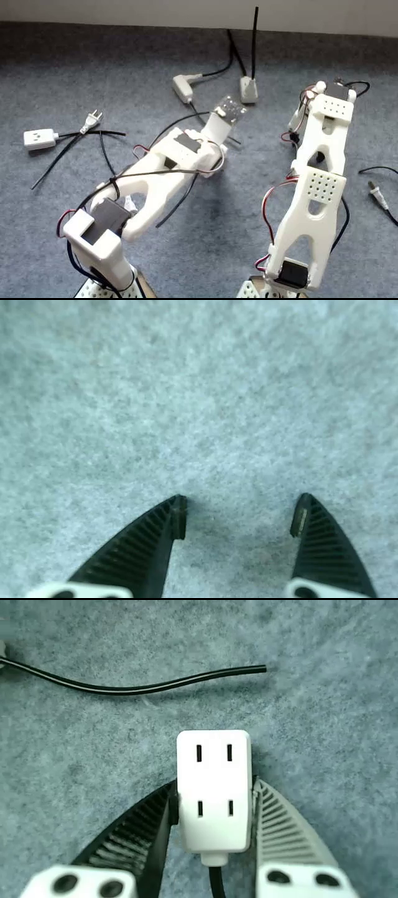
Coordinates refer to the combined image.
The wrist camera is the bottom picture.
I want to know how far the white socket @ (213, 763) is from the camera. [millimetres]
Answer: It's about 114mm away.
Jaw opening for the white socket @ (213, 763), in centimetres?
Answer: Maybe 3.0cm.
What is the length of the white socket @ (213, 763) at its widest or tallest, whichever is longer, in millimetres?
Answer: I make the white socket @ (213, 763) about 57mm.
